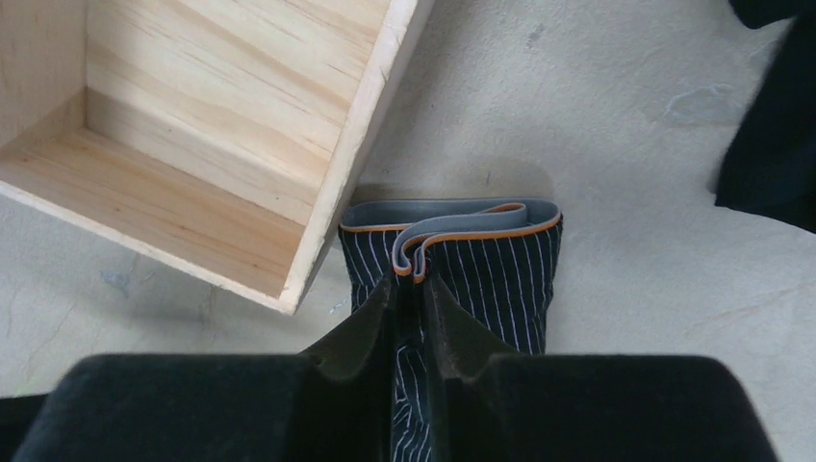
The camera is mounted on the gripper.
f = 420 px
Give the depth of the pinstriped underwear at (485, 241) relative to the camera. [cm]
14.9
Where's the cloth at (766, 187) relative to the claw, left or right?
right
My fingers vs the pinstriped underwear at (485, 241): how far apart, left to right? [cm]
2.6 to the right
